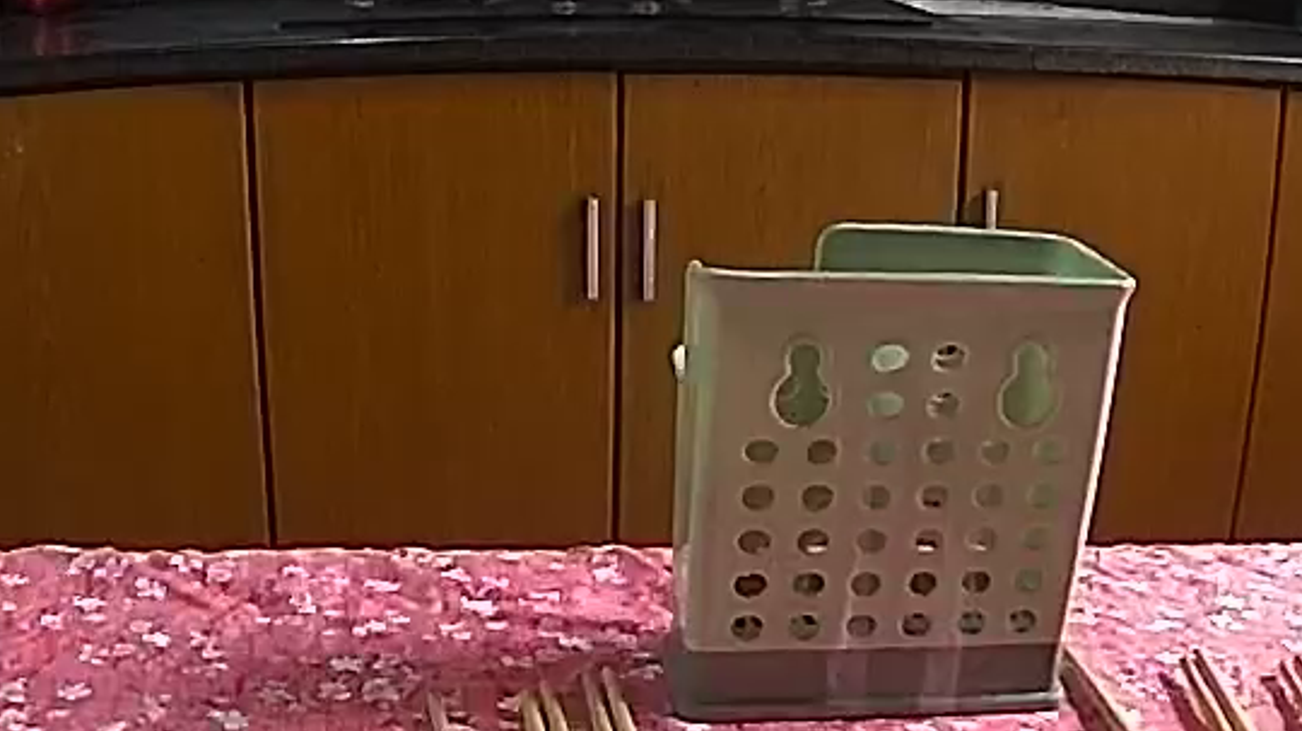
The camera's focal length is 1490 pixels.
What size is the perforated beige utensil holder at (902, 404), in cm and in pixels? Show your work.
Physical size ≈ 15.1 cm
Edge pixels: (891, 712), (910, 228)
Size in pixels = √((910 - 891)² + (712 - 228)²) = 484 px
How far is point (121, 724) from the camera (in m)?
0.444
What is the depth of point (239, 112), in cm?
142.1
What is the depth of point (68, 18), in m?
1.704
